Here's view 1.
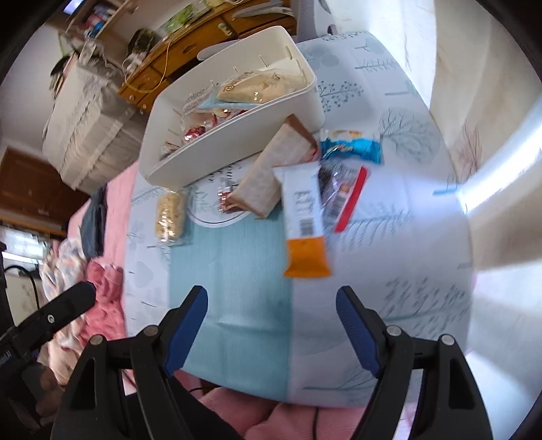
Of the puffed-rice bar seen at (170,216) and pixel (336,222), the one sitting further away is the puffed-rice bar seen at (170,216).
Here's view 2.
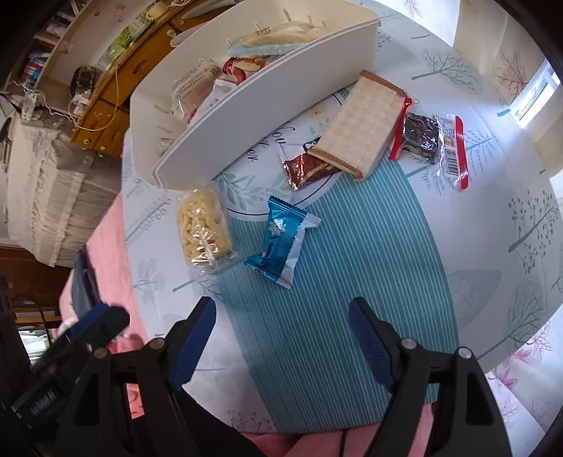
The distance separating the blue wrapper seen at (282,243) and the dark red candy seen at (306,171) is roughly 72mm.
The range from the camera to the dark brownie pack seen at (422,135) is 153mm.
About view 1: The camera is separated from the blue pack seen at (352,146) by 218mm.
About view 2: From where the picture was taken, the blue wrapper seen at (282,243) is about 187mm away.
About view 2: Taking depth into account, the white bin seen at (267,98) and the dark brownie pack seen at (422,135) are 150mm apart.
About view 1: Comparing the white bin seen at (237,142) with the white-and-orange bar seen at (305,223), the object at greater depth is the white bin.
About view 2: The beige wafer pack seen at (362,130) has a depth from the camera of 171mm.
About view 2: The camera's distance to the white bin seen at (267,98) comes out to 170mm.
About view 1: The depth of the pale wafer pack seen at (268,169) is 234mm.
